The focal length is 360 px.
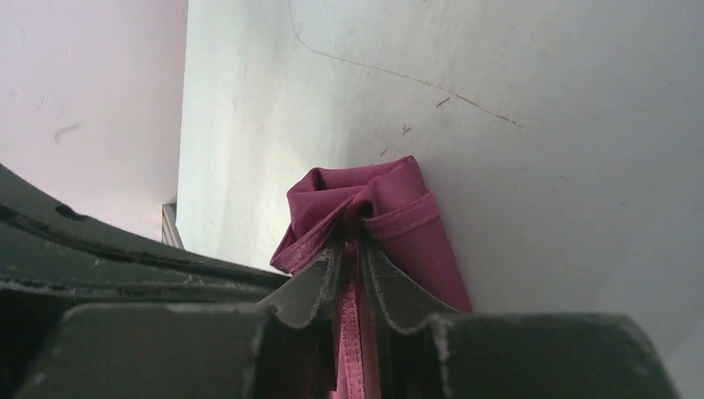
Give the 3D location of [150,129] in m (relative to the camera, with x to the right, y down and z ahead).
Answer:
(-0.281, -0.097, 0.488)

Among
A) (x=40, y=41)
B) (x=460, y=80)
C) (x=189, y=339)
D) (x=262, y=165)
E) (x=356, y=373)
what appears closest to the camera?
(x=189, y=339)

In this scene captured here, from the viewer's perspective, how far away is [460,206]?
0.120 m

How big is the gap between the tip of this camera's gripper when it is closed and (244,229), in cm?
16.1

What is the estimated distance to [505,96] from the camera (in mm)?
105

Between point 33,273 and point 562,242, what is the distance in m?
0.129

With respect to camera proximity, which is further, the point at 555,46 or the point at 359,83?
the point at 359,83

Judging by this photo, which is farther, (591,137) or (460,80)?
(460,80)

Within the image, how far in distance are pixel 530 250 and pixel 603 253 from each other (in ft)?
0.060

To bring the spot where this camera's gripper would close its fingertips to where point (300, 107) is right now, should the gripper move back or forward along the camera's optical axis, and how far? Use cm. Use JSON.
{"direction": "forward", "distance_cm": 5.2}

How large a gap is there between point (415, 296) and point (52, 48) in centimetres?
50.2

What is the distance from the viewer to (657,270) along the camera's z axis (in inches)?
3.11

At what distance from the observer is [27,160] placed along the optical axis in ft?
1.428

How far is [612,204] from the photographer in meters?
0.085

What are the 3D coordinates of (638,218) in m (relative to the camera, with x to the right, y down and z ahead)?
(0.065, 0.004, 0.081)

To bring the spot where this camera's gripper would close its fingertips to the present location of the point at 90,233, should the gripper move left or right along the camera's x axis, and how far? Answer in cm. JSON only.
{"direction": "left", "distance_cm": 7.6}

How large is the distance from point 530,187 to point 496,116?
0.077ft

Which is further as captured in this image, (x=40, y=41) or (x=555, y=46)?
(x=40, y=41)

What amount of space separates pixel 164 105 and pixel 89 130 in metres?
0.095

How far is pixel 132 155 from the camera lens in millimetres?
494

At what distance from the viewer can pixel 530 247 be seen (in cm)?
10.2

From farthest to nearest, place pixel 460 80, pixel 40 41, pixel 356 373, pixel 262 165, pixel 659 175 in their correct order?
pixel 40 41 > pixel 262 165 > pixel 356 373 > pixel 460 80 > pixel 659 175

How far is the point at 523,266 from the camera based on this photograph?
10.3 centimetres

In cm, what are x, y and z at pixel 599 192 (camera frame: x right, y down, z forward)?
(6.0, -0.2, 8.7)

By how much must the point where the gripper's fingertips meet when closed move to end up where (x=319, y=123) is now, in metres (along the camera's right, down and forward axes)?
(-0.017, -0.057, 0.038)

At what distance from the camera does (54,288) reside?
0.269ft
